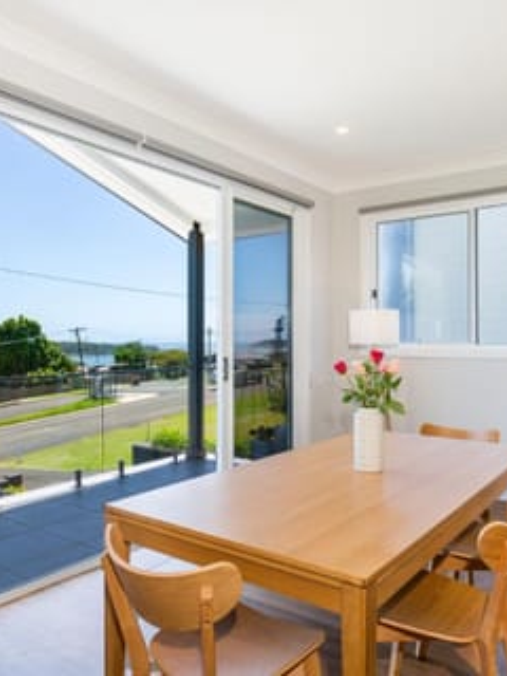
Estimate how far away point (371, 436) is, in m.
2.109
